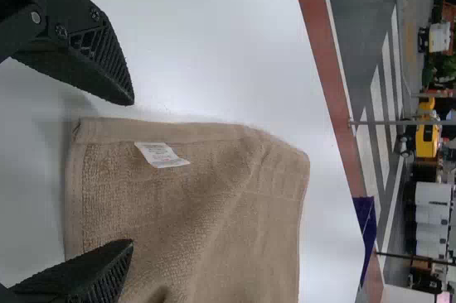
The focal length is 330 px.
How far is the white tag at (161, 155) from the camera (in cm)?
24.1
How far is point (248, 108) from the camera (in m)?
0.322
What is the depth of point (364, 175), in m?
4.437
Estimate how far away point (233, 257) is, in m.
0.302
